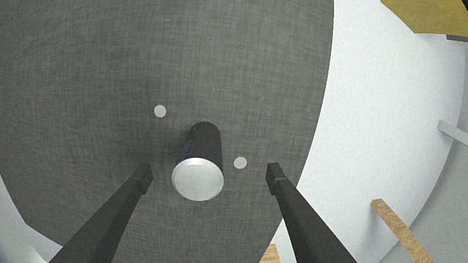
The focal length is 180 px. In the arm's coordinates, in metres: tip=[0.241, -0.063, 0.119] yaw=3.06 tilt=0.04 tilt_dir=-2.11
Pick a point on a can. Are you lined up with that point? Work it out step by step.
Can: pixel (199, 164)
Going straight down, the gripper lands at: (212, 120)
Gap right in the picture ≈ -0.009 m
Gap up in the picture ≈ -0.005 m
Picture right, in the arm's axes = (cos(yaw), sin(yaw)) = (cos(3.06), sin(3.06)) = (-0.997, 0.082)
Picture up, in the arm's axes = (-sin(yaw), cos(yaw)) = (-0.082, -0.997)
Move = gap right * picture right + gap up * picture up = -0.009 * (-0.997, 0.082) + (-0.005) * (-0.082, -0.997) = (0.009, 0.004) m
Target = tip + move = (0.241, -0.063) + (0.009, 0.004) = (0.250, -0.059) m
Distance to move = sqrt(0.009^2 + 0.004^2) = 0.010 m
Lined up (within 0.02 m)? 0.010 < 0.02, so yes
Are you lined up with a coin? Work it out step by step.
Coin: pixel (160, 110)
Going straight down, the gripper lands at: (212, 120)
Gap right in the picture ≈ -0.084 m
Gap up in the picture ≈ 0.019 m
Picture right, in the arm's axes = (cos(yaw), sin(yaw)) = (cos(3.06), sin(3.06)) = (-0.997, 0.082)
Picture up, in the arm's axes = (-sin(yaw), cos(yaw)) = (-0.082, -0.997)
Move = gap right * picture right + gap up * picture up = -0.084 * (-0.997, 0.082) + 0.019 * (-0.082, -0.997) = (0.082, -0.026) m
Target = tip + move = (0.241, -0.063) + (0.082, -0.026) = (0.323, -0.089) m
Distance to move = sqrt(0.082^2 + (-0.026)^2) = 0.086 m
Lined up (within 0.02 m)? 0.086 >= 0.02, so no
